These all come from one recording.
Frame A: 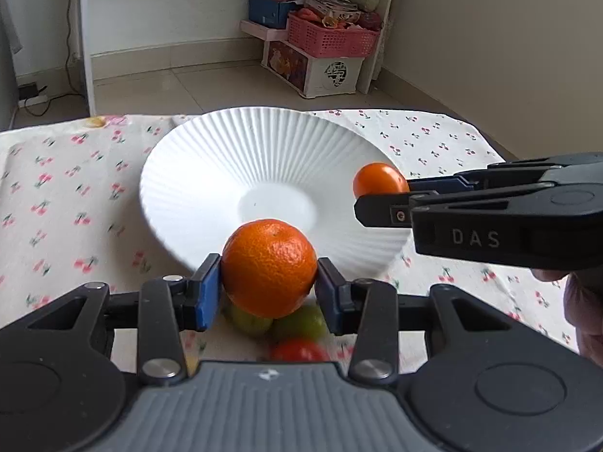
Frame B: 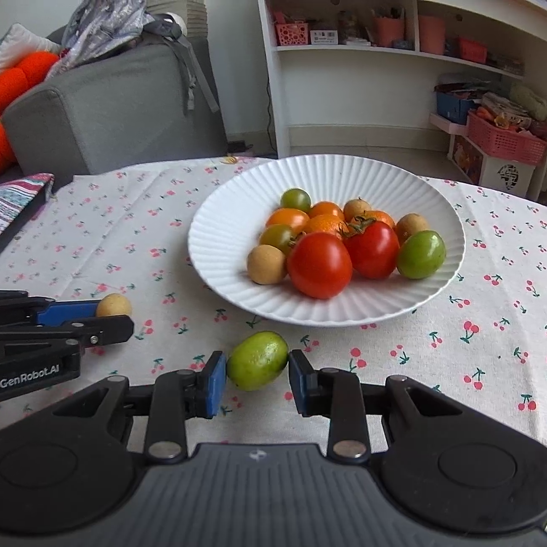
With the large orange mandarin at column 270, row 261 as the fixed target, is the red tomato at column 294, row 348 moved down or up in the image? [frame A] up
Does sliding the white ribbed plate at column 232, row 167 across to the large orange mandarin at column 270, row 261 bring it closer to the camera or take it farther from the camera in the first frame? closer
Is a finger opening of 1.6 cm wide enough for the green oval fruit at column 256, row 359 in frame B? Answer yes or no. No
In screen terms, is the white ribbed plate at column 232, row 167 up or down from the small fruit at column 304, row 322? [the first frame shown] up
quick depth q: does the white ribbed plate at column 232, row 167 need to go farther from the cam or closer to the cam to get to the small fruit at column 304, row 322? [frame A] closer
